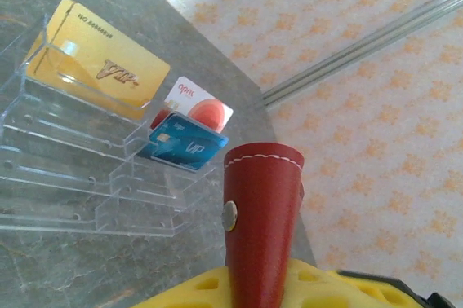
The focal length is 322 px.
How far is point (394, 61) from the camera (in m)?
0.818
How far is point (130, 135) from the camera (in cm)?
27.8
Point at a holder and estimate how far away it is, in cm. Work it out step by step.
Position in the image: (261, 211)
Opposite edges: (226, 250), (290, 250)
Size in the image = 290 - 226 = 64 px
Physical size ≈ 1.4 cm
Distance from the camera = focal length · physical size / size in the image = 322 · 1.4 / 64 = 7.0 cm
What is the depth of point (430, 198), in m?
0.705
